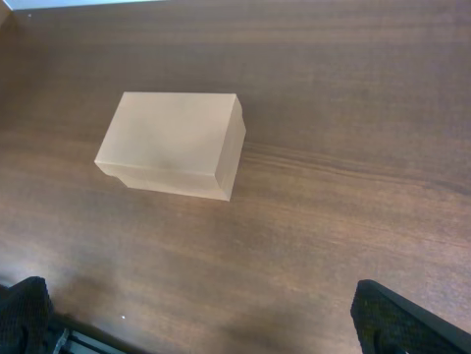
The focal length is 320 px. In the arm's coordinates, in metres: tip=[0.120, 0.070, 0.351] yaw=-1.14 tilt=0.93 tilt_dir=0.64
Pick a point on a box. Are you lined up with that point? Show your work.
Box: pixel (171, 147)
Where the gripper would land if it went straight down: (279, 328)
Offset right in the image ≈ -0.121 m
Offset up in the image ≈ 0.230 m
Image right, in the arm's axes = (cos(yaw), sin(yaw)) = (cos(-1.14), sin(-1.14)) = (0.418, -0.909)
Image up, in the arm's axes = (-sin(yaw), cos(yaw)) = (0.909, 0.418)
Move = offset right × image right + offset up × image up = -0.121 × (0.418, -0.909) + 0.230 × (0.909, 0.418) = (0.158, 0.206) m
Goal = tip + move = (0.120, 0.070) + (0.158, 0.206) = (0.278, 0.276) m
Length of the move = √(0.158² + 0.206²) = 0.260 m
Lined up (within 0.02 m)? 0.260 ≥ 0.02, so no
